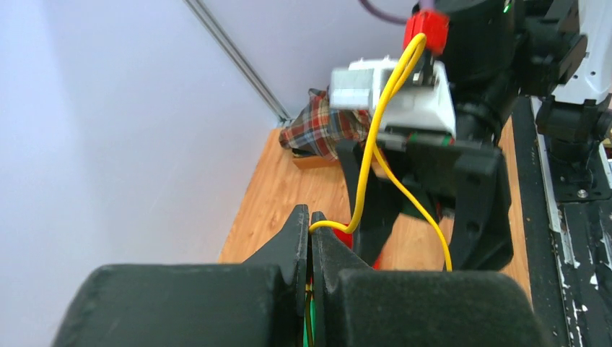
Query: Estimate the distance between the camera and point column 393, row 50. Reply in plain English.
Result: Point column 393, row 50 lies at roughly 816 millimetres from the camera.
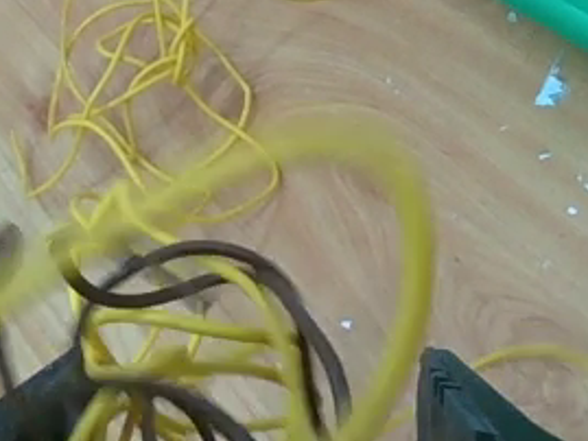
Query: Estimate the distance between the camera and point column 466, row 398. Reply in plain English.
Result: Point column 466, row 398 lies at roughly 118 millimetres from the camera.
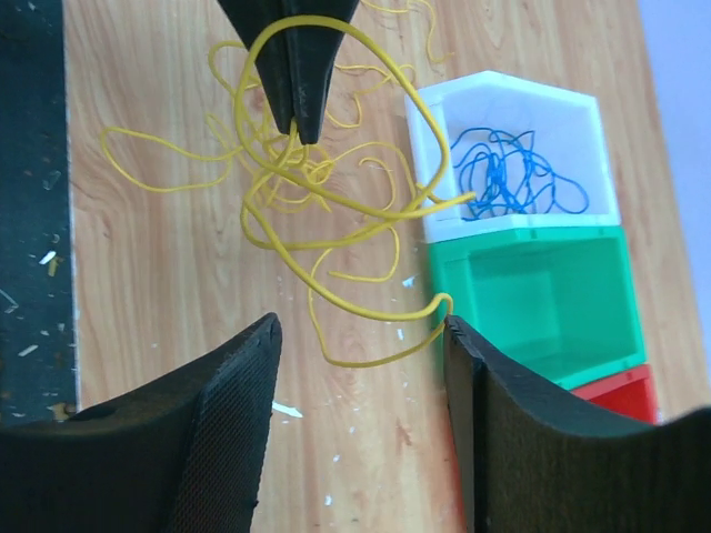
Query: Estimate the distance between the camera and point column 672, row 111. Reply in plain English.
Result: Point column 672, row 111 lies at roughly 635 millimetres from the camera.
